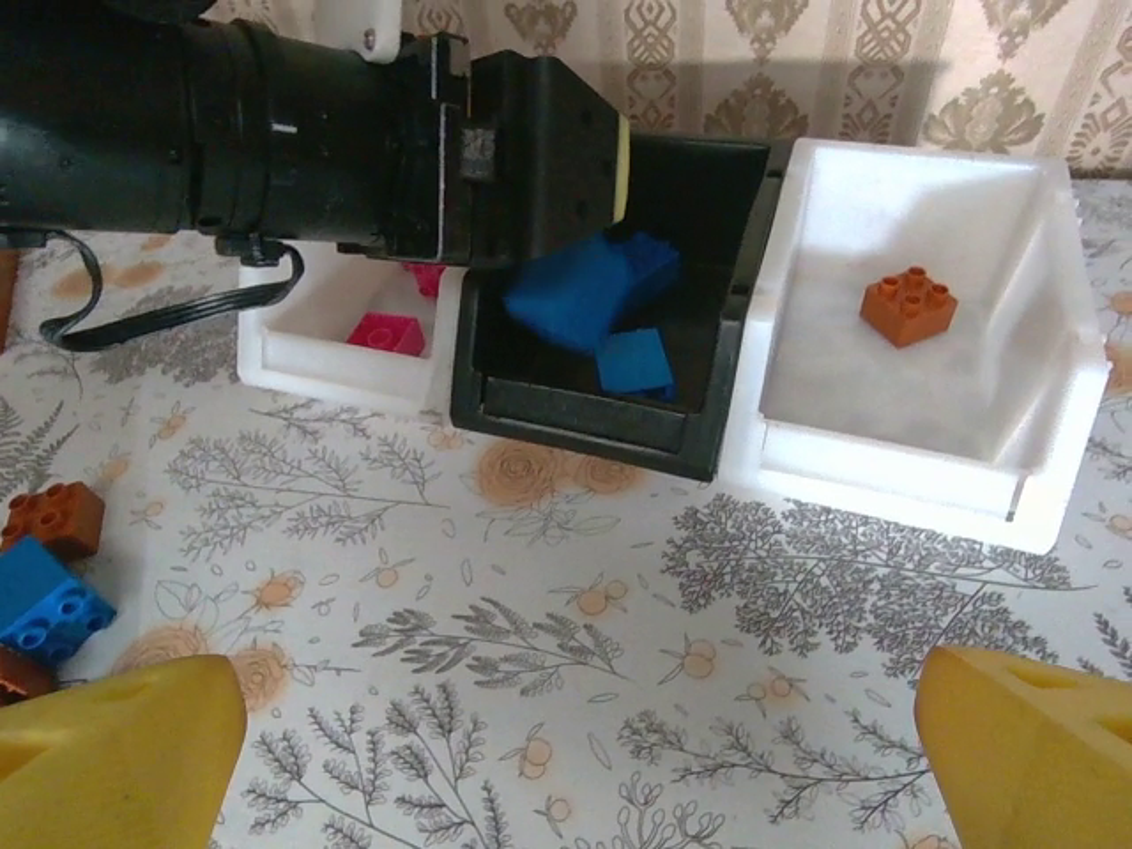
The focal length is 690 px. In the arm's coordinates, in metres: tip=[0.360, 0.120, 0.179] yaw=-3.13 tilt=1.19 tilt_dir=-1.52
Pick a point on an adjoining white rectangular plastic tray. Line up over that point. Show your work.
Adjoining white rectangular plastic tray: pixel (902, 478)
Where the gripper would land: below the picture
Error right in the picture ≈ 0.110 m
Error up in the picture ≈ 0.121 m
Picture right, in the arm's axes = (cos(yaw), sin(yaw)) = (cos(-3.13), sin(-3.13)) = (-1.000, -0.012)
Picture up, in the arm's axes = (-sin(yaw), cos(yaw)) = (0.012, -1.000)
Move = error right * picture right + error up * picture up = 0.110 * (-1.000, -0.012) + 0.121 * (0.012, -1.000) = (-0.109, -0.122) m
Target = tip + move = (0.360, 0.120) + (-0.109, -0.122) = (0.251, -0.002) m
Length of the move = sqrt((-0.109)^2 + (-0.122)^2) = 0.164 m
Lined up to begin with (within 0.02 m)? 0.164 >= 0.02, so no
